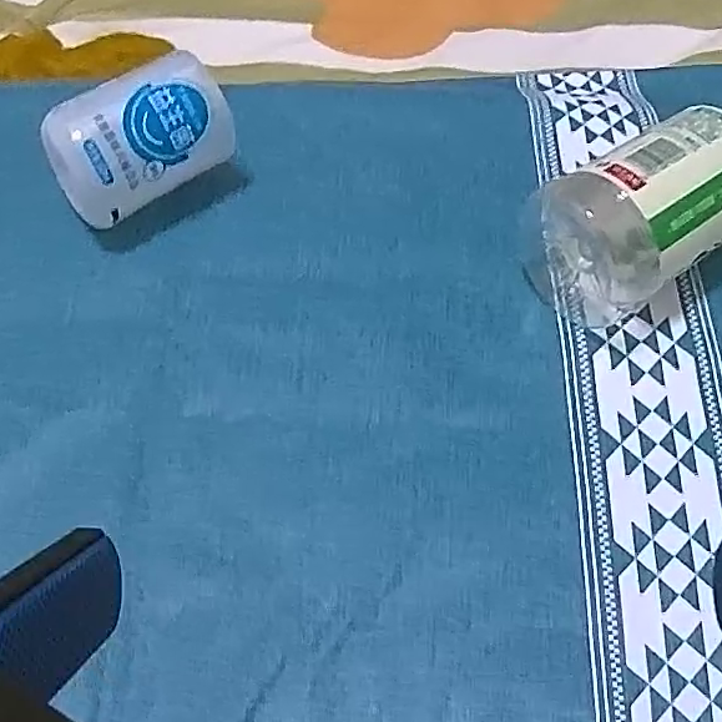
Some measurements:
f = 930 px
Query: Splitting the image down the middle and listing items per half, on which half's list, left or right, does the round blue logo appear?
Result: left
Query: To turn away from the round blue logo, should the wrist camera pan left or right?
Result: right
